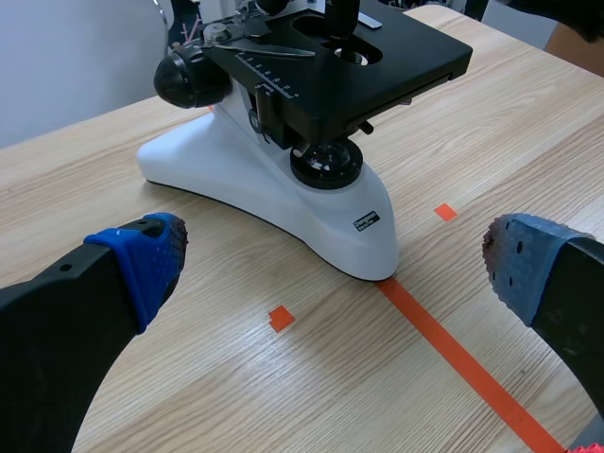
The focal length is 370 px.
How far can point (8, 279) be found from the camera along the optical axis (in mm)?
350

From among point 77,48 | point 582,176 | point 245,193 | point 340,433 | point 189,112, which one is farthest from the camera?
point 77,48

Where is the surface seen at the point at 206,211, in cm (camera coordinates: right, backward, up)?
(-10.3, -40.4, 1.6)

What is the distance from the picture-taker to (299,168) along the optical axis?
12.73 inches

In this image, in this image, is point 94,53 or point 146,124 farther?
point 94,53

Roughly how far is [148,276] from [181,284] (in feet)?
0.867

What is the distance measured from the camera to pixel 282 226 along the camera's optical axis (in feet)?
1.188

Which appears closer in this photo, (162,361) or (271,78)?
(271,78)

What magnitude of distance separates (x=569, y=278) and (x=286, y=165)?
271 millimetres

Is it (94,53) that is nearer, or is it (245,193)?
(245,193)

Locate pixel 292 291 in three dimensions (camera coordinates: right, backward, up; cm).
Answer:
(-0.9, -34.3, -6.0)

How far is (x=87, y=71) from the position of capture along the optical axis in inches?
47.63

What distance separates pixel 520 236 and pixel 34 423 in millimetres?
116

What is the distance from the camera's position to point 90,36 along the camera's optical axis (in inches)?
47.15

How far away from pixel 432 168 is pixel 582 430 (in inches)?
11.47

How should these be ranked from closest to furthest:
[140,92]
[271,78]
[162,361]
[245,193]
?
[271,78] → [162,361] → [245,193] → [140,92]

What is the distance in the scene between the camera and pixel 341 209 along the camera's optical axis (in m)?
0.323

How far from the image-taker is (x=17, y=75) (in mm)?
1000

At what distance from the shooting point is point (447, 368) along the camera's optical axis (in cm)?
29.9

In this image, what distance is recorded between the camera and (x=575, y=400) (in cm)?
28.3

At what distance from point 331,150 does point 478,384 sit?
227 mm

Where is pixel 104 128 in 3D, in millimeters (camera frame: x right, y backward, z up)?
(-262, -495, 131)

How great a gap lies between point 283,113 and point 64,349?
186 millimetres
